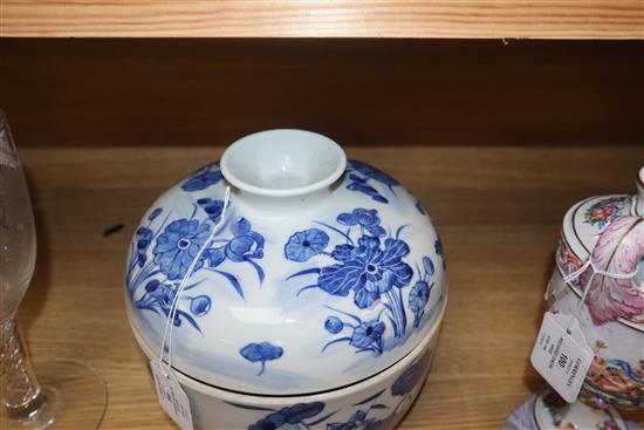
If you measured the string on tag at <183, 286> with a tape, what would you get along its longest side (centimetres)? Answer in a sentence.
The longest visible dimension of the string on tag at <183, 286> is 11.9cm.
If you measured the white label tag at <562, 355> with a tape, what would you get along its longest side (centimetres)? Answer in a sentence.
The longest visible dimension of the white label tag at <562, 355> is 5.7cm.
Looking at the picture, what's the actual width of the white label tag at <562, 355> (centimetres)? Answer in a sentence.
Side to side, the width of the white label tag at <562, 355> is about 3.9cm.
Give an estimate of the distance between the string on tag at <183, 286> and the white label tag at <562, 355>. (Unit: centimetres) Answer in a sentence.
Measured point to point, the string on tag at <183, 286> and the white label tag at <562, 355> are 24.4cm apart.
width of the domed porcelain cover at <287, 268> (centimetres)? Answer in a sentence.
Width-wise, the domed porcelain cover at <287, 268> comes in at 20.1cm.
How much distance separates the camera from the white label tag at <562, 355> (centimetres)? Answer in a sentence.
From the lens, the white label tag at <562, 355> is about 64.9cm away.
